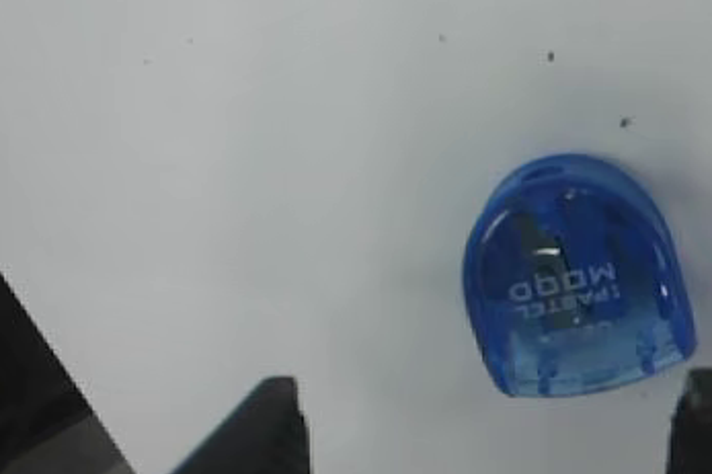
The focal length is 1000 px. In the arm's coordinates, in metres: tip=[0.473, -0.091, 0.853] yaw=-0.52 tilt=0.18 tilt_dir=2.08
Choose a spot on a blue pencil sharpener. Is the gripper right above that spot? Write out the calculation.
Blue pencil sharpener: pixel (577, 302)
Going straight down, the gripper lands at: (523, 251)
Error right in the picture ≈ 0.009 m
Error up in the picture ≈ -0.008 m
Picture right, in the arm's axes = (cos(yaw), sin(yaw)) = (cos(-0.52), sin(-0.52)) = (0.868, -0.497)
Picture up, in the arm's axes = (-sin(yaw), cos(yaw)) = (0.497, 0.868)
Move = error right × picture right + error up × picture up = 0.009 × (0.868, -0.497) + (-0.008) × (0.497, 0.868) = (0.004, -0.011) m
Target = tip + move = (0.473, -0.091) + (0.004, -0.011) = (0.477, -0.102) m
Length of the move = √(0.004² + (-0.011)²) = 0.012 m
Lined up (within 0.02 m)? 0.012 < 0.02, so yes
